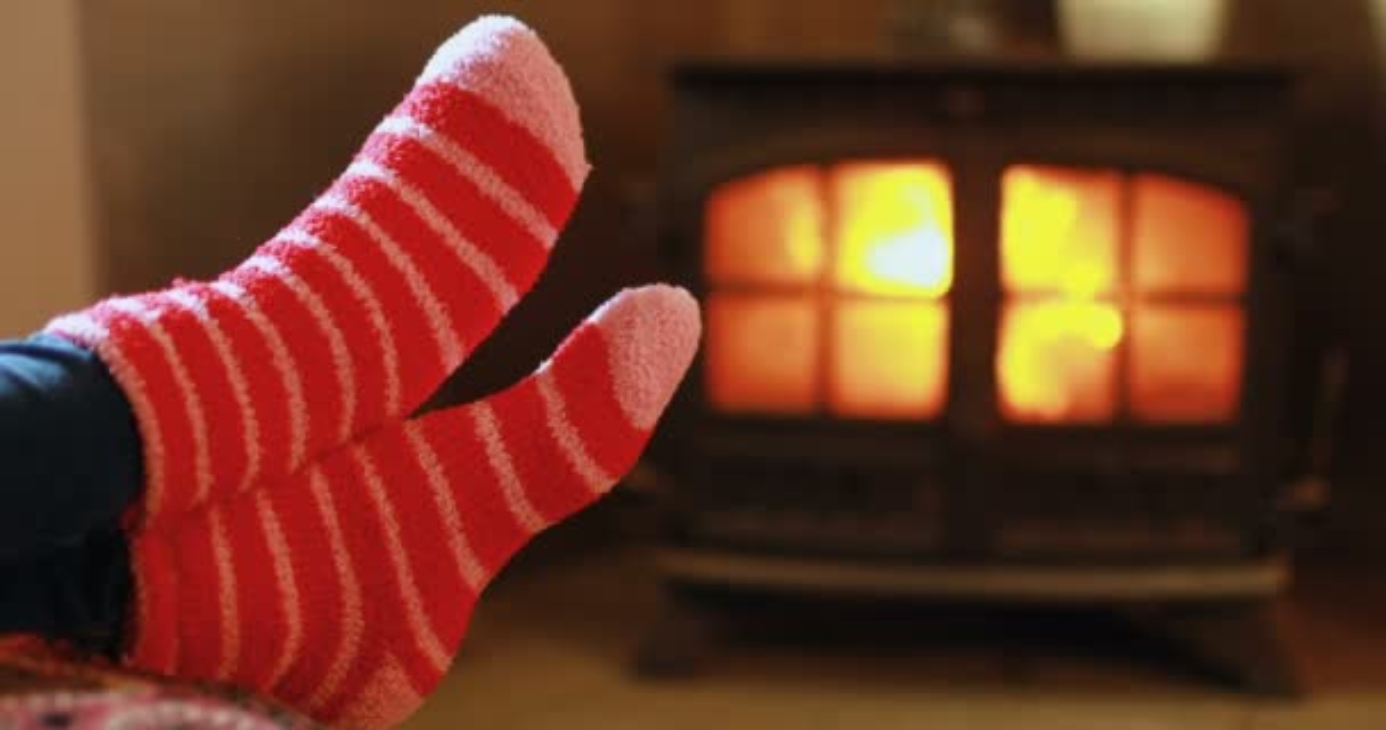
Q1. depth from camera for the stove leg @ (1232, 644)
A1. roughly 2.08 m

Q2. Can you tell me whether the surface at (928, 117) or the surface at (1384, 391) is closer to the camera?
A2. the surface at (928, 117)

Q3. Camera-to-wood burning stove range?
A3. roughly 2.05 m

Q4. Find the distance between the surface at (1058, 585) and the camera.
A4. roughly 2.07 m

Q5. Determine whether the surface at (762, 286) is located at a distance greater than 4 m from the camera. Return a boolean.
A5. false

